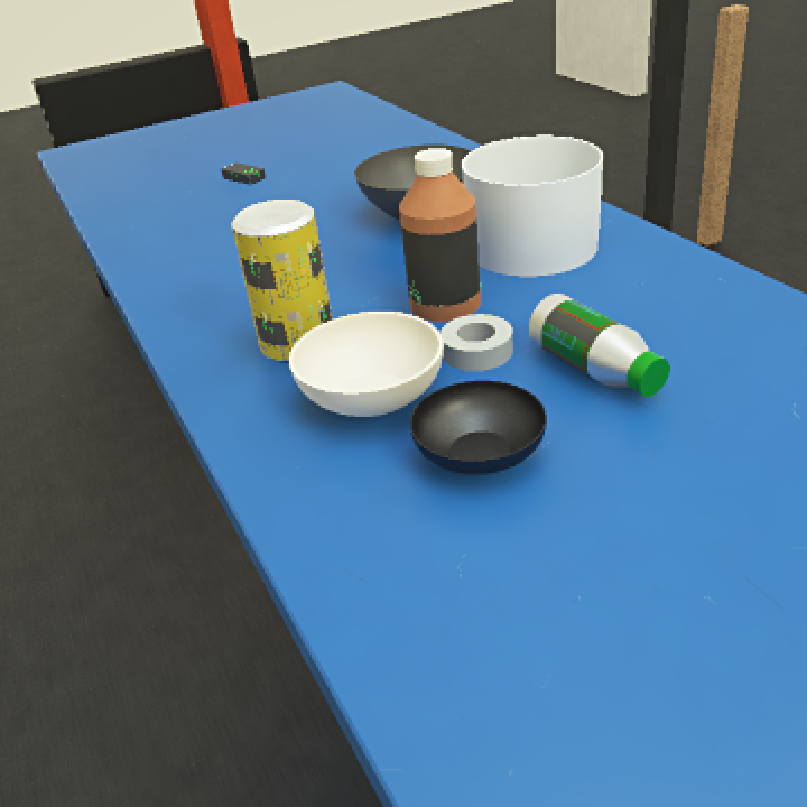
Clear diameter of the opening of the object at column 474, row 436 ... 9 cm
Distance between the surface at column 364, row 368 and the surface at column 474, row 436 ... 13 cm
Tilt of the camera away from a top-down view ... 55 deg
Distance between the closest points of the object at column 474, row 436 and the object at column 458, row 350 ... 6 cm
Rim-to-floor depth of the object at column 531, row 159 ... 8 cm
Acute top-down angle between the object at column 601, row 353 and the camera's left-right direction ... 57 deg
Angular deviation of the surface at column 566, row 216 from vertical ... 1 deg
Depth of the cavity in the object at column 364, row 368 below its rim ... 4 cm
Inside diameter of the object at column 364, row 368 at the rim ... 11 cm
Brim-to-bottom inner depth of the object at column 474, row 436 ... 3 cm
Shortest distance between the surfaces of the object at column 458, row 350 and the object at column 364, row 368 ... 2 cm
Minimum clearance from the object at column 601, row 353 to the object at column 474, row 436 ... 6 cm
